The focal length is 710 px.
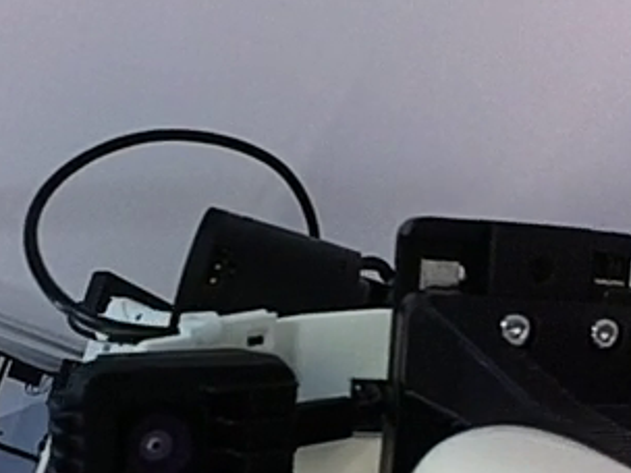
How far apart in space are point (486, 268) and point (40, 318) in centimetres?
61.8

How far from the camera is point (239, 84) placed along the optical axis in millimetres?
554

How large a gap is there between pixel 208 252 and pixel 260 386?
0.094m

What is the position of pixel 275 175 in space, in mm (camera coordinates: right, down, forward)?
(-34, -52, 600)

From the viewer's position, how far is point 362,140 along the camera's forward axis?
22.84 inches

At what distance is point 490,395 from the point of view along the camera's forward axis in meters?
0.120

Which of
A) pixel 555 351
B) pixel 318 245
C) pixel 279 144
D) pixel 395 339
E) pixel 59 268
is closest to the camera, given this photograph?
pixel 555 351

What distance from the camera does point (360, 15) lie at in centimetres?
52.3

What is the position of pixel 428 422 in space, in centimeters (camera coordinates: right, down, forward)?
(2.5, 4.1, 15.1)

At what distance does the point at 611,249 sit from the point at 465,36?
39.9cm

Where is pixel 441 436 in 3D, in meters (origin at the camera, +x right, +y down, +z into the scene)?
(0.028, 0.044, 0.151)

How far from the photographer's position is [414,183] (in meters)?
0.602

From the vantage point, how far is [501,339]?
0.131m

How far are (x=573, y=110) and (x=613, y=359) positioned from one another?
46.5 centimetres

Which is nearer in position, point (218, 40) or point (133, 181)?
point (218, 40)

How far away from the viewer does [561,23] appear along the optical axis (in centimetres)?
52.3

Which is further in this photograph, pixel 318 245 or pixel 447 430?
pixel 318 245

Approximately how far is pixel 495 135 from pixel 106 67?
12.54 inches

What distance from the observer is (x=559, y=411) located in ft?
0.348

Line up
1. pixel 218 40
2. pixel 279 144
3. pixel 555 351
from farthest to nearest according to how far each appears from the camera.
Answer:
1. pixel 279 144
2. pixel 218 40
3. pixel 555 351

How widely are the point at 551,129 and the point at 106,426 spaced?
51.2 cm

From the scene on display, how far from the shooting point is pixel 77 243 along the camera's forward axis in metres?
0.640
